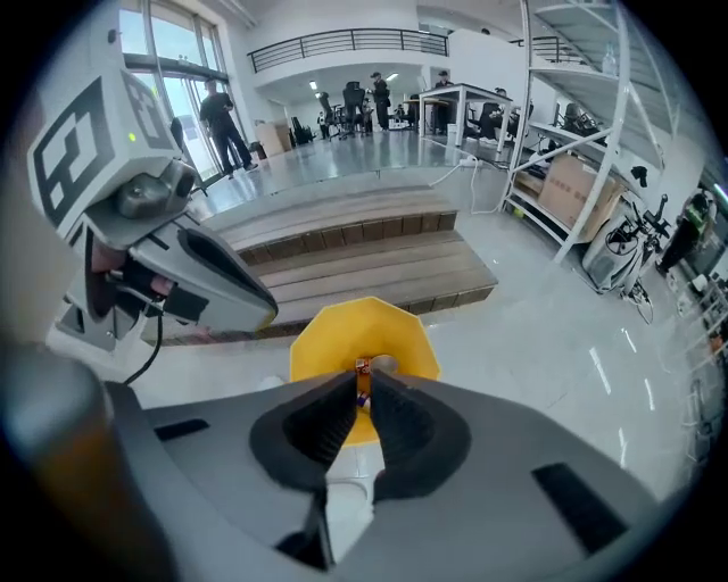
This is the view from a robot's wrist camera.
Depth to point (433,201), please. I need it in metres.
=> 0.722 m
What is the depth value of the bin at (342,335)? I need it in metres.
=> 0.377 m
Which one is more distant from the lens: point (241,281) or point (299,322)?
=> point (299,322)
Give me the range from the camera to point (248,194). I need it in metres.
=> 0.926 m
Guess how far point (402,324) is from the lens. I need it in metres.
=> 0.309 m
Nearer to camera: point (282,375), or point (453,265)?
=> point (282,375)
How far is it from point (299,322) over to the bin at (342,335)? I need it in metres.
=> 0.211 m
